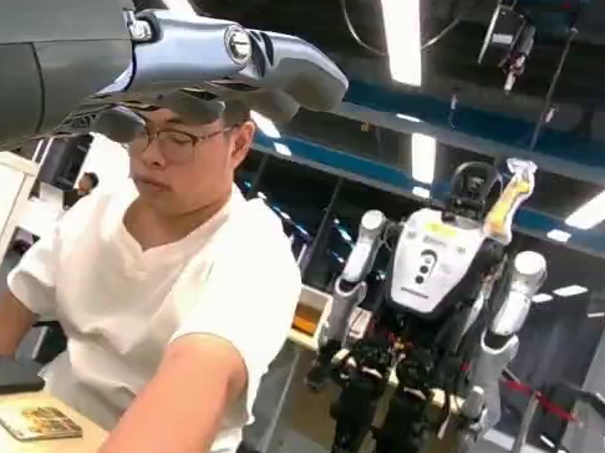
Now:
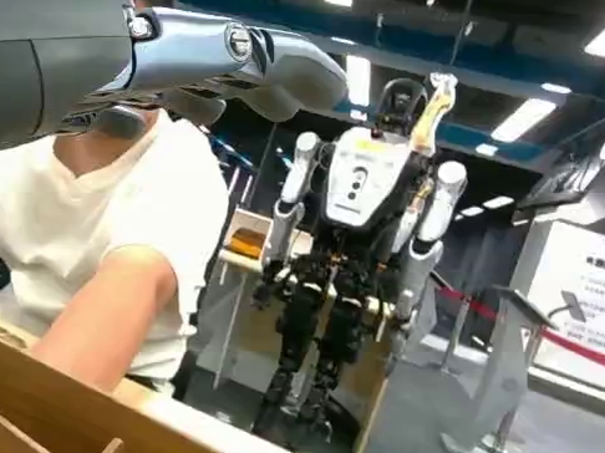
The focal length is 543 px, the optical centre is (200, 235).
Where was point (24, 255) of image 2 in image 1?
[83, 324]
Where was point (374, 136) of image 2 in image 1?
[444, 219]
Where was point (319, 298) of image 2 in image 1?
[379, 384]
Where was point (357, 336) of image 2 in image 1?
[420, 432]
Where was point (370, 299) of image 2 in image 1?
[435, 391]
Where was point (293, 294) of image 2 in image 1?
[350, 378]
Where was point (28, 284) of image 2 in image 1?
[84, 355]
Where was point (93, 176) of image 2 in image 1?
[162, 250]
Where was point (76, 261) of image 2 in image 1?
[137, 338]
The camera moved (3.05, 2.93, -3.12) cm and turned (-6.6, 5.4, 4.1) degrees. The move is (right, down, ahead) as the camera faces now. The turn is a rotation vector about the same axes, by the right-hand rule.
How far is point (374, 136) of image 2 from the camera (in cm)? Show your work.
Match in image 1: (444, 219)
Lens distortion: small
Without the rotation = (444, 219) rotated by (6.6, -5.4, -4.1) degrees = (383, 142)
Shift in x = 383 - 374 = 9 px, too small to triangulate
Estimated depth ~ 204.4 cm
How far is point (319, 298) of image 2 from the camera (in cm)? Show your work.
Match in image 1: (379, 384)
Lens distortion: small
Without the rotation = (379, 384) rotated by (6.6, -5.4, -4.1) degrees = (328, 305)
Shift in x = 328 - 319 = 9 px, too small to triangulate
Estimated depth ~ 222.1 cm
